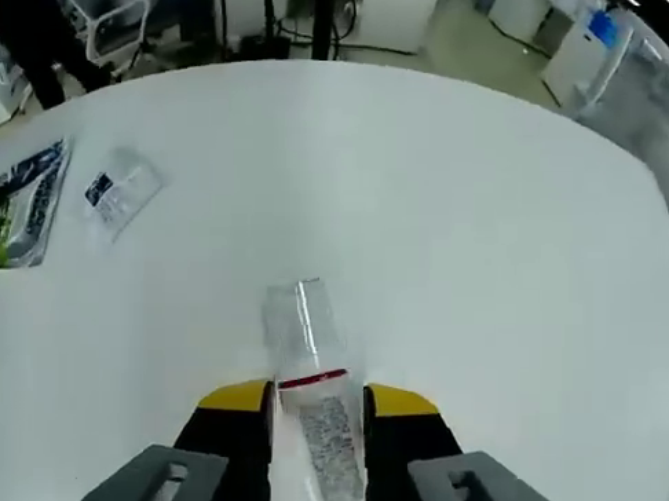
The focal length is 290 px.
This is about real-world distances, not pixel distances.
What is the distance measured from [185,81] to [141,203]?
0.120 metres

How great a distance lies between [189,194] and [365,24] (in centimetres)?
166.5

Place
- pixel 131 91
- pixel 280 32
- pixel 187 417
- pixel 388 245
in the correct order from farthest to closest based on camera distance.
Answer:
pixel 280 32, pixel 131 91, pixel 388 245, pixel 187 417

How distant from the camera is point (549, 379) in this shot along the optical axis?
0.439ft

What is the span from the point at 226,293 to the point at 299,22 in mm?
1897

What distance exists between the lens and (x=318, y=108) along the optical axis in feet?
0.610

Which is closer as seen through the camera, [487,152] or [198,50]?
[487,152]

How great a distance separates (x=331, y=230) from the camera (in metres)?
0.152

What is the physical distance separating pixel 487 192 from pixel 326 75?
151 mm

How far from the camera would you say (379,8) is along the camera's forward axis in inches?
45.13

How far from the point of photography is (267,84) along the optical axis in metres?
0.192

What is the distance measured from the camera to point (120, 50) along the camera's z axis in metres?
0.842

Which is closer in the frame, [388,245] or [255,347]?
[255,347]

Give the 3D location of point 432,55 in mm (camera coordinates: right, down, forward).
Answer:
(653, -1247, 1493)

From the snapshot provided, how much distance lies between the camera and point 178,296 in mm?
130

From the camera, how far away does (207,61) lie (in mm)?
1223

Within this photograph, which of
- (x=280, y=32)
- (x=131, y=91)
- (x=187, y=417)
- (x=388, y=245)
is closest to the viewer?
(x=187, y=417)

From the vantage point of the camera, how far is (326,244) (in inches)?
5.87

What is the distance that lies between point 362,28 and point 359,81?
1549 millimetres

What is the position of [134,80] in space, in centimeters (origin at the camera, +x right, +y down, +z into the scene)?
(-18.3, -16.0, 18.8)

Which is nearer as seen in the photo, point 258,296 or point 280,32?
point 258,296

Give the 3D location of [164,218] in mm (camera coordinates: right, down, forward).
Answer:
(-95, -19, 144)

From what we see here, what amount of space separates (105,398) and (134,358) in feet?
0.107
